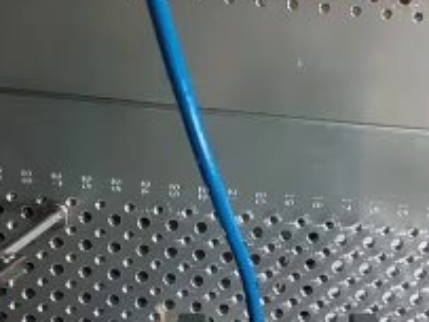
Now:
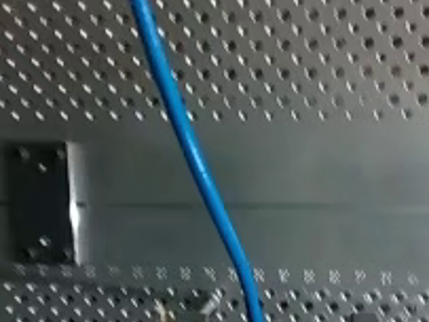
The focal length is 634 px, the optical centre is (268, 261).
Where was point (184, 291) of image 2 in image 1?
[25, 198]
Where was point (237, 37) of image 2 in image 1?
out of view
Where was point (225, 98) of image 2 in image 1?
out of view
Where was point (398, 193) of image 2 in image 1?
[277, 101]
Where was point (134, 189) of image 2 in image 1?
out of view
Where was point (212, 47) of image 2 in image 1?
out of view
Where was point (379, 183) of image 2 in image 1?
[257, 87]
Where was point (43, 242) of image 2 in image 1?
out of view
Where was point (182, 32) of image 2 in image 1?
out of view
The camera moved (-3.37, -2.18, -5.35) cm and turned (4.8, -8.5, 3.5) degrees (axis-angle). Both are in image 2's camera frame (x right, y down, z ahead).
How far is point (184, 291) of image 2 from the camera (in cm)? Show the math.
In image 1: (25, 198)
Lens distortion: small
Corrected for the turn = (25, 198) rotated by (-4.8, 8.5, -3.5) degrees = (127, 264)
Disparity in x = 127 − 184 = -57 px
Pixels from centre = 127 − 268 = -141 px
Depth = (focal length × move right − pixels from centre × move ahead) / disparity = (634 × (-3.37) − (-141) × (-5.35)) / (-57) = (-2136.58 − 754.35) / (-57) = -2890.93 / (-57) = 50.7 cm
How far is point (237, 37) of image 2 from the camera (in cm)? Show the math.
In image 1: out of view, so can't triangulate
Depth ≈ 46.7 cm
